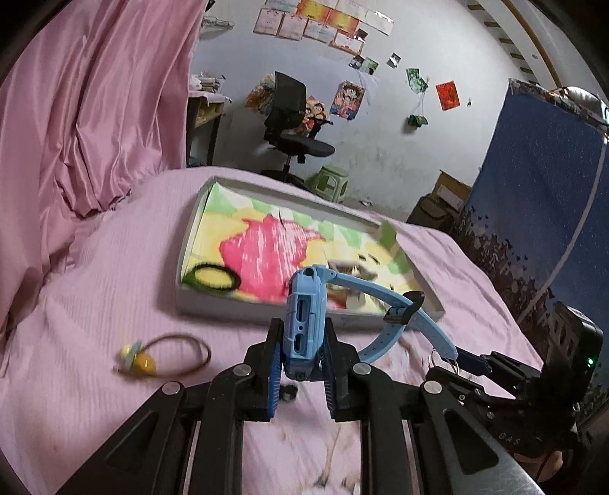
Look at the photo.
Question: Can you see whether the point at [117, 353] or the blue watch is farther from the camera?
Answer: The point at [117, 353]

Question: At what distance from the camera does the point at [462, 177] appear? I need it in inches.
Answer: Approx. 94.7 in

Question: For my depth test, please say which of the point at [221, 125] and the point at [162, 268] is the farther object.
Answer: The point at [221, 125]

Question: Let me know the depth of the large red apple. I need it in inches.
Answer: I'd need a view that shows the large red apple, and this one doesn't.

